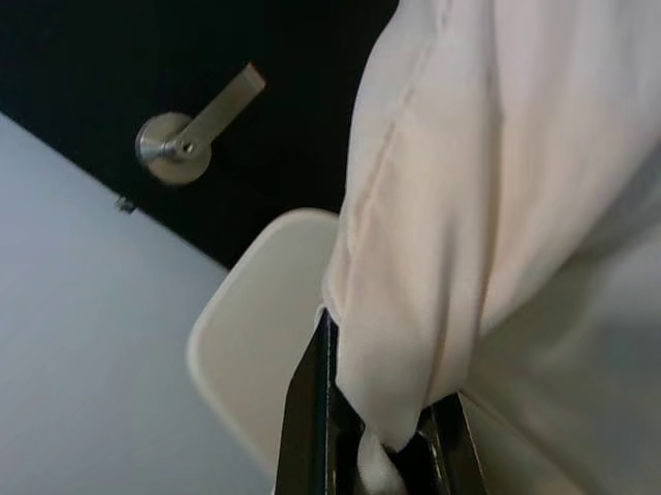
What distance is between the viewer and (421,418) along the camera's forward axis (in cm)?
6.7

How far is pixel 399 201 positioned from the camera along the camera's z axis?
0.069 metres

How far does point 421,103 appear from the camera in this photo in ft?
0.241

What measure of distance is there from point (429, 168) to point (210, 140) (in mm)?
387

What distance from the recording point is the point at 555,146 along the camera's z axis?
7.4cm

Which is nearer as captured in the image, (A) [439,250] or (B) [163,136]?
(A) [439,250]

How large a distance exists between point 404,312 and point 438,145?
0.028m

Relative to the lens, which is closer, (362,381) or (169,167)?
(362,381)

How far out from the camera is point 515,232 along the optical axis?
7.0cm

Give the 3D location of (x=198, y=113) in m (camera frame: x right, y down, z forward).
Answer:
(-0.130, -0.129, 0.411)

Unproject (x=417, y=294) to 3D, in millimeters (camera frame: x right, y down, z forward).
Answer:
(13, 7, 65)

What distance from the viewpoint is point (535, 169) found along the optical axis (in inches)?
2.86

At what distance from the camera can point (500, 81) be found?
2.93 inches

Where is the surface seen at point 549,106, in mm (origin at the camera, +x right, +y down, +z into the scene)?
(38, -25, 75)

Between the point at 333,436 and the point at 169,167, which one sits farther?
the point at 169,167

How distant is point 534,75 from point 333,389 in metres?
0.064

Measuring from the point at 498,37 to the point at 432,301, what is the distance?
50 mm

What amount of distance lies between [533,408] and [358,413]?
0.058 m

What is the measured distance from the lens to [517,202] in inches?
2.80

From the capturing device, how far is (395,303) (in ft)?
0.216
